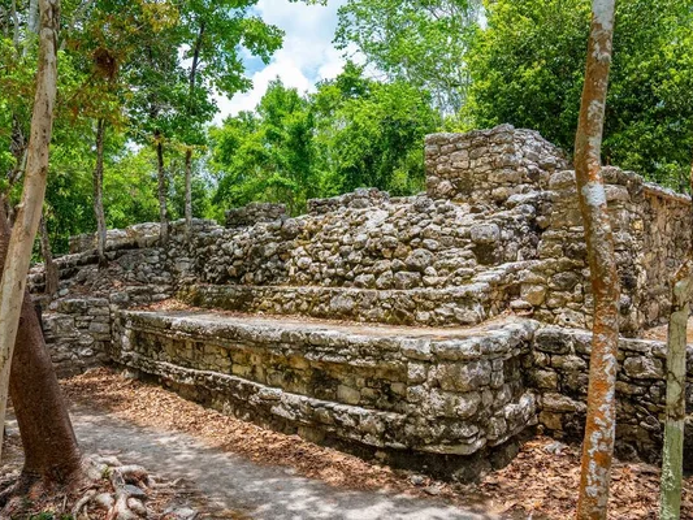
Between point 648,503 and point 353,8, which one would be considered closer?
point 648,503

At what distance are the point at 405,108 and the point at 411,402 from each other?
50.0 ft

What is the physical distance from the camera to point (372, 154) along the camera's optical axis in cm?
1795

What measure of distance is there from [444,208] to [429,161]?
4.67ft

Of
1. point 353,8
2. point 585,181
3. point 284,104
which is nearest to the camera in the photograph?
point 585,181

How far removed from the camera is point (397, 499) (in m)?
4.05

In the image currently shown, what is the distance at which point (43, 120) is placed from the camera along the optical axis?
2.85m

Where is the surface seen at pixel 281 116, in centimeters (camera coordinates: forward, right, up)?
(1974, -271, 597)

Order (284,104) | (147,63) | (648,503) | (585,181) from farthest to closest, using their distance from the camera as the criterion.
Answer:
(284,104) > (147,63) > (648,503) > (585,181)

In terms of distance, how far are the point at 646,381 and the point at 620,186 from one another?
6.53ft

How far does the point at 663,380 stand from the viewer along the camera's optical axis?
4.31 meters

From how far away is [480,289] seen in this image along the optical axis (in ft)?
17.9

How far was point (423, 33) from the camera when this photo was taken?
2237cm

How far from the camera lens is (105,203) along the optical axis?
782 inches

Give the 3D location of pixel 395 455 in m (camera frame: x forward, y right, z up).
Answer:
(4.56, 0.47, -1.86)

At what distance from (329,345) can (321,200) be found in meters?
6.16

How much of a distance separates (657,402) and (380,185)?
14257 millimetres

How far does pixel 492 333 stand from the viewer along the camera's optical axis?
458 centimetres

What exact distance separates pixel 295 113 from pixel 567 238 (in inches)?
616

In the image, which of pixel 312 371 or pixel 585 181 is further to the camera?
pixel 312 371

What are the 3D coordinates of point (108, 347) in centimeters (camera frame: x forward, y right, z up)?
(909, -461, -170)

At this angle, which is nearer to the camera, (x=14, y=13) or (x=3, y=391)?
(x=3, y=391)

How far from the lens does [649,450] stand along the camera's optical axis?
14.4 feet
